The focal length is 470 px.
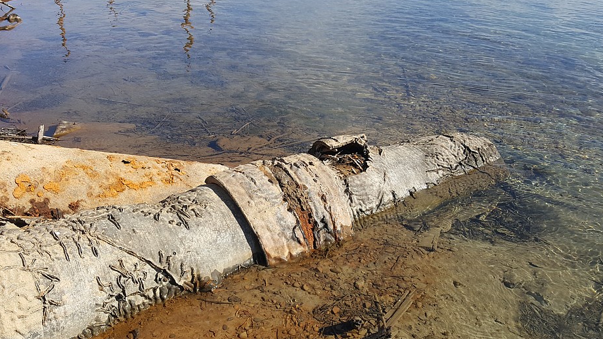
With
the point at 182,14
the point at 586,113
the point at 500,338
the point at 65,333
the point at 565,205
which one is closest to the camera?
the point at 65,333

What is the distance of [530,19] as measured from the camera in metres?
13.3

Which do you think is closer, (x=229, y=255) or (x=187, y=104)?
(x=229, y=255)

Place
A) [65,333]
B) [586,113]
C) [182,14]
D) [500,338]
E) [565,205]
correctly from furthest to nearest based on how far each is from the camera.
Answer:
1. [182,14]
2. [586,113]
3. [565,205]
4. [500,338]
5. [65,333]

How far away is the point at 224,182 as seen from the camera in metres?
4.10

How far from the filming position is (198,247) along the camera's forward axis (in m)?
3.82

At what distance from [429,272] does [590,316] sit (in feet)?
4.39

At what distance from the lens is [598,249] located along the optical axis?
5003 millimetres

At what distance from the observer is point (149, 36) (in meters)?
12.1

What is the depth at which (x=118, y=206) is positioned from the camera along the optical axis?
3.89 m

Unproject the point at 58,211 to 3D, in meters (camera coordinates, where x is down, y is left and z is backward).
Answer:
(0.38, 2.23, -4.21)

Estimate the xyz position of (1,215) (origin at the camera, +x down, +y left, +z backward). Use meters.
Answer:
(0.40, 2.66, -4.04)

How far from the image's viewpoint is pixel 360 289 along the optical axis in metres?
4.10

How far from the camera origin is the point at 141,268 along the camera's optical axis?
11.7 feet

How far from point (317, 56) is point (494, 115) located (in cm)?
411

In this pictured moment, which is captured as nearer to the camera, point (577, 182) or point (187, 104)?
point (577, 182)

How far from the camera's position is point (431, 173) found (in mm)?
5672

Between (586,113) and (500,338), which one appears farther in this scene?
(586,113)

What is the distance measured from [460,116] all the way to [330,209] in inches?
178

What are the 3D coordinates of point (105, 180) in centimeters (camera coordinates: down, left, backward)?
(10, 189, -444)

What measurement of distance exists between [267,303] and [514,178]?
156 inches

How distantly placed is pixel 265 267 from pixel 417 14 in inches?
462

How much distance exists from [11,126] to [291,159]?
16.8ft
